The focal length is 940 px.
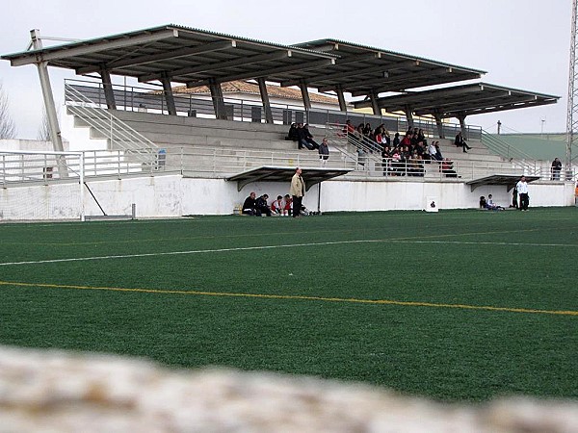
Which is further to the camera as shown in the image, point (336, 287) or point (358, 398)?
point (336, 287)

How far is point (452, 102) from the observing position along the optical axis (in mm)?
52031

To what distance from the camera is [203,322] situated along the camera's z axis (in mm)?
6484

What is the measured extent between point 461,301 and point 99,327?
3.15 metres

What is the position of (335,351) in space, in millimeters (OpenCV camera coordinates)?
(263, 761, 5309)

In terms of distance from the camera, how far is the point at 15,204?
83.5 feet

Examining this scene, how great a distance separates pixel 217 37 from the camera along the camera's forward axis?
3203 centimetres

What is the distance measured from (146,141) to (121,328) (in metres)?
25.6

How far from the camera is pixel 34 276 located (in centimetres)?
978

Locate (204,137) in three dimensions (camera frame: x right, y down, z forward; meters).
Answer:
(-3.21, -3.02, 35.94)

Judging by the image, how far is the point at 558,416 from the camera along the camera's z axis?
70 cm

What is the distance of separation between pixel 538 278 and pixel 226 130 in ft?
93.8

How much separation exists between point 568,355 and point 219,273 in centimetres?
571

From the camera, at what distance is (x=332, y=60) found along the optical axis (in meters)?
36.6

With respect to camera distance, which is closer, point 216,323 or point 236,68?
point 216,323

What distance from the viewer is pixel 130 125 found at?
112 ft

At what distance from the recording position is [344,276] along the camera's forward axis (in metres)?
10.2

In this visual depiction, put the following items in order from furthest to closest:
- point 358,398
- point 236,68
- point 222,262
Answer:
point 236,68
point 222,262
point 358,398

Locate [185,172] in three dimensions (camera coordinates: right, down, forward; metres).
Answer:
(-3.33, -1.41, 30.39)

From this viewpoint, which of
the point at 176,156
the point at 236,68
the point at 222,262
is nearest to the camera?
the point at 222,262

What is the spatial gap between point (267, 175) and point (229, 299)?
2435 cm

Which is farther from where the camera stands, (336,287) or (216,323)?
(336,287)

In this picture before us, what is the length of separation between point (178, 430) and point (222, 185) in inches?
1213
